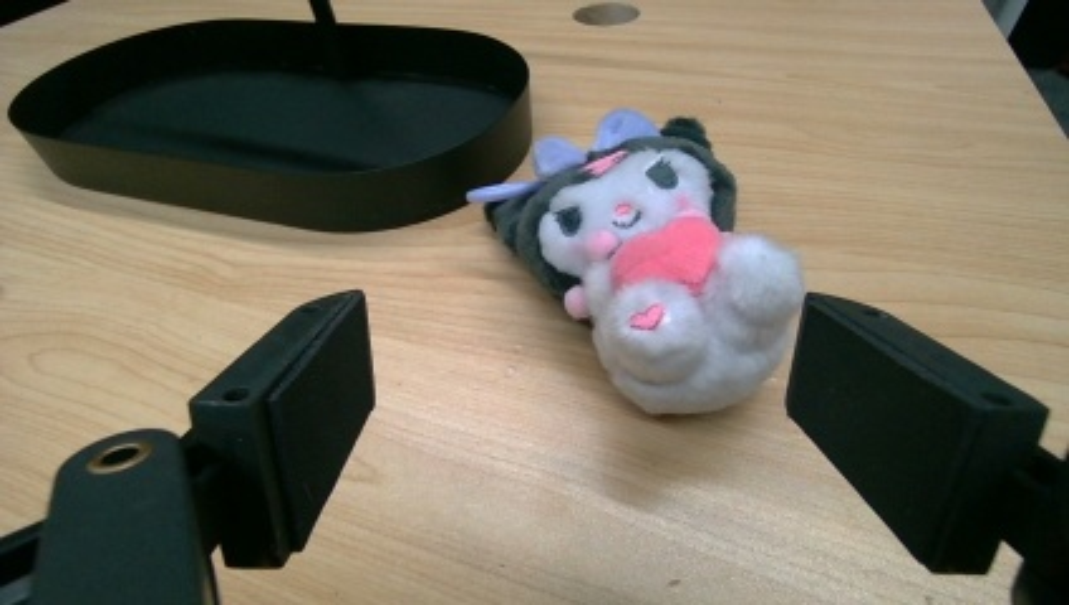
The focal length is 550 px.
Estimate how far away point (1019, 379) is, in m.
0.164
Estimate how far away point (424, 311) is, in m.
0.205
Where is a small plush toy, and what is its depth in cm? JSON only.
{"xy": [684, 288], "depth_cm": 13.5}
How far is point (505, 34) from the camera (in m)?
0.398
